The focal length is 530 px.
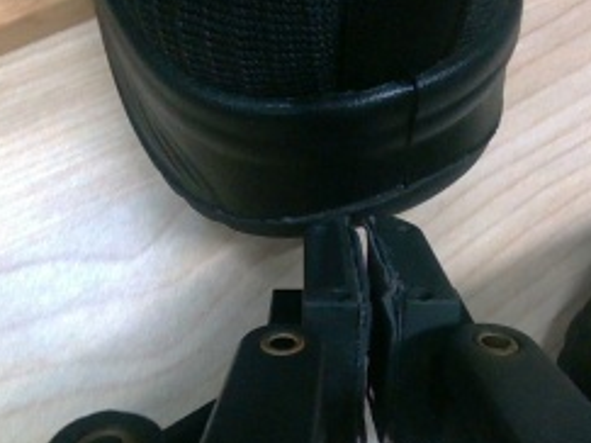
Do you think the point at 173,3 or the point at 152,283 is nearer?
the point at 173,3

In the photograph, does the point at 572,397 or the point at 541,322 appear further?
the point at 541,322

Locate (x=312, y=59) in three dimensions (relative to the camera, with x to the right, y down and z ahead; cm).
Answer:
(0.3, -2.7, 8.9)

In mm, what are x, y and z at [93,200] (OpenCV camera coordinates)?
(-52, -5, 137)

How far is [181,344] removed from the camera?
12.5 cm

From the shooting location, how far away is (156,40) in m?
0.079

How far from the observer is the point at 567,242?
0.134 m

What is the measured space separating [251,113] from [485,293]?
3.18 inches

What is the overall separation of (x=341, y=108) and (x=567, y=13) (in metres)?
0.107

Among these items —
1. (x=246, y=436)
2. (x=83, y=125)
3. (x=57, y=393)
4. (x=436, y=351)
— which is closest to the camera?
(x=246, y=436)

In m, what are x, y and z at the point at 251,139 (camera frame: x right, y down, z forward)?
(-0.007, -0.012, 0.081)

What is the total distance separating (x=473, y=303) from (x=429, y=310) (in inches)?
2.28

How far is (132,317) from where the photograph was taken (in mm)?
127

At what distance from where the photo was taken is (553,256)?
0.132 meters

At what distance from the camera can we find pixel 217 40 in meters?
0.088

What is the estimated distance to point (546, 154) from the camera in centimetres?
14.2

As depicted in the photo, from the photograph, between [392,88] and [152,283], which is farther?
[152,283]

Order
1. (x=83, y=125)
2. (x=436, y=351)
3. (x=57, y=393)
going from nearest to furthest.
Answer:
1. (x=436, y=351)
2. (x=57, y=393)
3. (x=83, y=125)

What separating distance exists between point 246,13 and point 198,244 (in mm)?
64

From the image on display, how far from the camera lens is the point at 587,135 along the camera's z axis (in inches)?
5.67

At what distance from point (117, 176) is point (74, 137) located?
0.055ft

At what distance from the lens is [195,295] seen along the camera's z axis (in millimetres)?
129

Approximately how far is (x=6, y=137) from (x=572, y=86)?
0.514 feet
